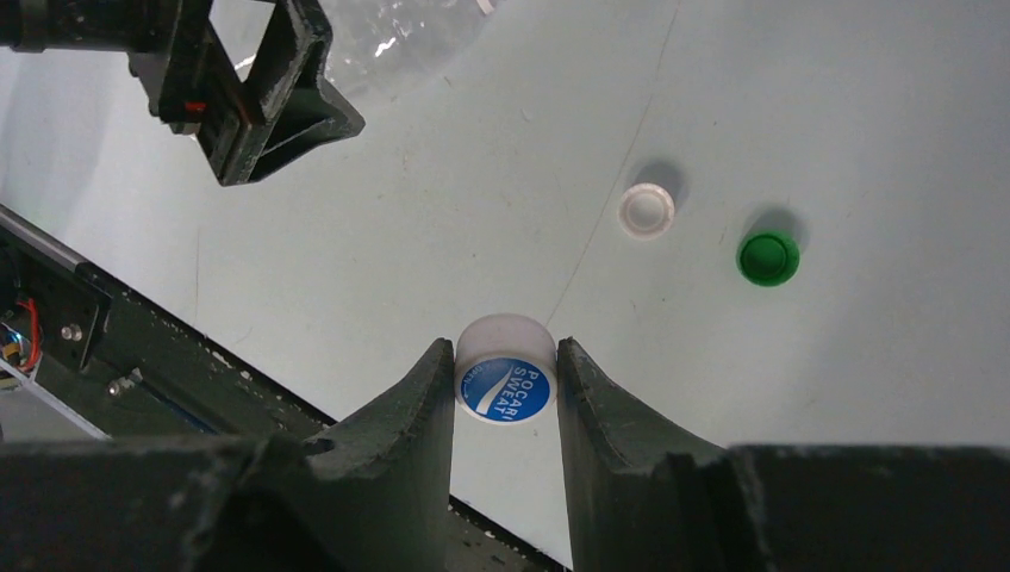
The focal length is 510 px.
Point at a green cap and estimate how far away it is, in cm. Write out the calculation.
Pixel: (770, 250)
Edge pixels: (768, 231), (768, 286)
Size in the image = 286 - 231 = 55 px
Actual size ≈ 3.0 cm
Distance = focal length × actual size / size in the image = 510 × 3.0 / 55 = 27.8 cm
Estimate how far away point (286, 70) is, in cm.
18.2
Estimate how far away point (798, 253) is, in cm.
26.7
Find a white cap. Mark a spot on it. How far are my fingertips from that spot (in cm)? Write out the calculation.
Where the fingertips would meet: pixel (506, 348), depth ≈ 14.9 cm
White cap: pixel (647, 201), depth ≈ 28.9 cm
Forward = object depth - fingertip depth = 28.9 - 14.9 = 14.0 cm
Right of the fingertips ≈ 7.8 cm
Down from the fingertips ≈ -6.6 cm
Straight-line distance = √(forward² + right² + down²) = √(14.0² + 7.8² + (-6.6)²) = 17.3 cm
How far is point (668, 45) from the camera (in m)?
0.282
